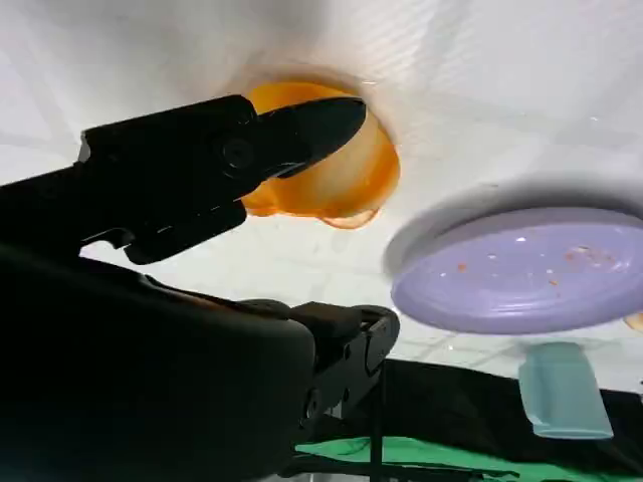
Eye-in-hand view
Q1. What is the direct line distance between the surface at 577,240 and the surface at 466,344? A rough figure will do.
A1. 275 millimetres

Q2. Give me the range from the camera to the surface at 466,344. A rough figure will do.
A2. 509 millimetres

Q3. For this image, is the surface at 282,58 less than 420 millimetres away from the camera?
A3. yes

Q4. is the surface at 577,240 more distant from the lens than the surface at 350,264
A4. no

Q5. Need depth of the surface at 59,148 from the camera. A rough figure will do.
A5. 233 millimetres

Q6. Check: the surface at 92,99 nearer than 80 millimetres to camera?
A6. no

